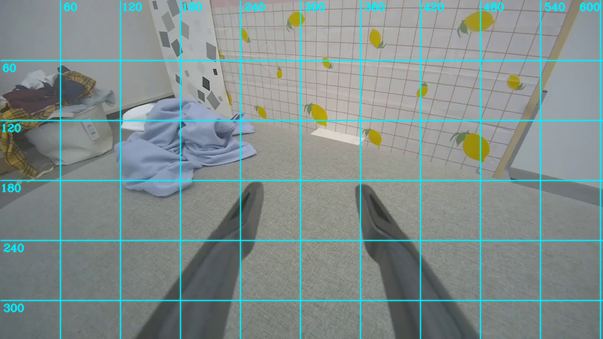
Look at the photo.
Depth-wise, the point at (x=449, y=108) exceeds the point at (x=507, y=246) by 20.3 inches.
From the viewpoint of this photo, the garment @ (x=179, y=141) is 14.2 inches away.
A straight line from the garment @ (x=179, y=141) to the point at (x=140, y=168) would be 2.9 inches long.
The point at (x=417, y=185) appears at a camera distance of 12.3 inches.
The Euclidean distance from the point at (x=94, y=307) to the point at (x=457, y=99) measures 35.8 inches.
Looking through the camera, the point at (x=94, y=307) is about 7.7 inches away.
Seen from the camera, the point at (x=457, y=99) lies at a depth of 28.0 inches.
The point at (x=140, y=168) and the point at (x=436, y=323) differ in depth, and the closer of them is the point at (x=436, y=323).
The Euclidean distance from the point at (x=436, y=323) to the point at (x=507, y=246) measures 9.6 inches.
